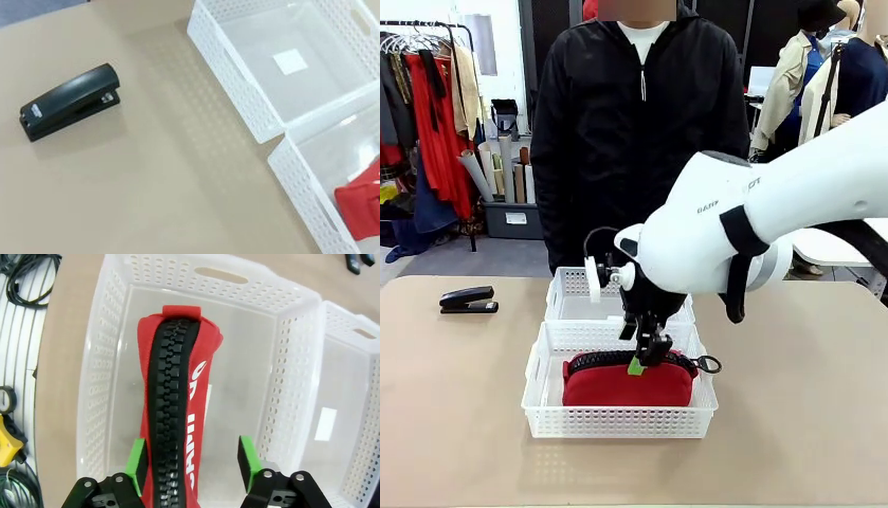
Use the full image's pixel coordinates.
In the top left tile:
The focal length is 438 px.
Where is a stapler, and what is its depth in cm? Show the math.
Location: (72, 102)
Edges: (21, 124), (119, 80)
Apparent span = √((119 - 21)² + (124 - 80)²) = 107 px
Real span ≈ 11.9 cm
Depth = focal length · real span / apparent span = 438 · 11.9 / 107 = 48.7 cm
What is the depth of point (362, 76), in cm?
67.6
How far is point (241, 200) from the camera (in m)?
0.526
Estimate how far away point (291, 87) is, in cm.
61.8
